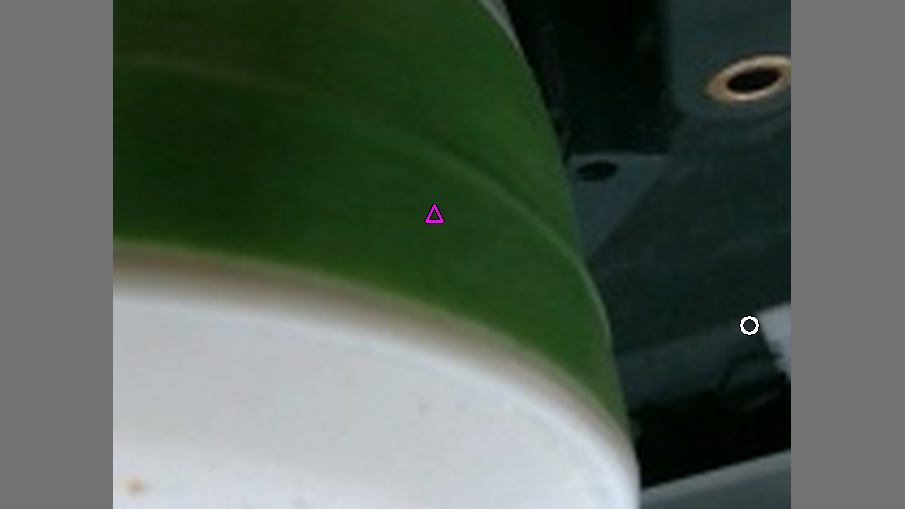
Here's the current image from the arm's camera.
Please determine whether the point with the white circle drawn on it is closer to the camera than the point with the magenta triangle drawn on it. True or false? False.
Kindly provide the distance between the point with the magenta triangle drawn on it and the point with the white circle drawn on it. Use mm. 1939 mm.
